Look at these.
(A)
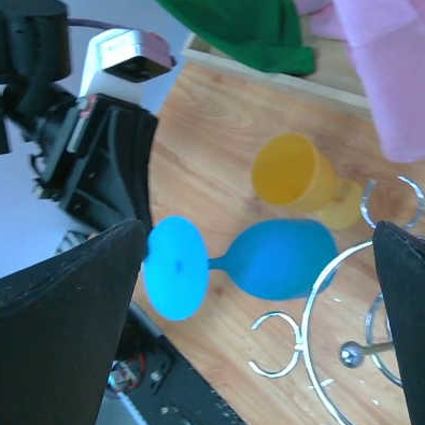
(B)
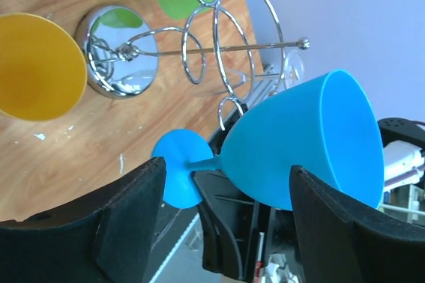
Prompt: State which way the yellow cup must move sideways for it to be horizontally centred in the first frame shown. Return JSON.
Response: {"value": "left"}

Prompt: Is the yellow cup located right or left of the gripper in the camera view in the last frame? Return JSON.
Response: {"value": "left"}

